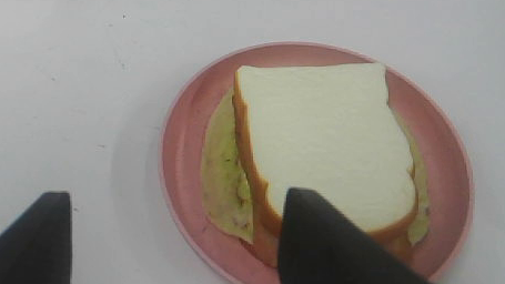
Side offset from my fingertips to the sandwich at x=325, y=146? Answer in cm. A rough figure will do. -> right 10 cm
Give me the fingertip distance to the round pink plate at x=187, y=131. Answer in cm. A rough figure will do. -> around 29 cm
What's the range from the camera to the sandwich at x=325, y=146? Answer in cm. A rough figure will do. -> around 35 cm
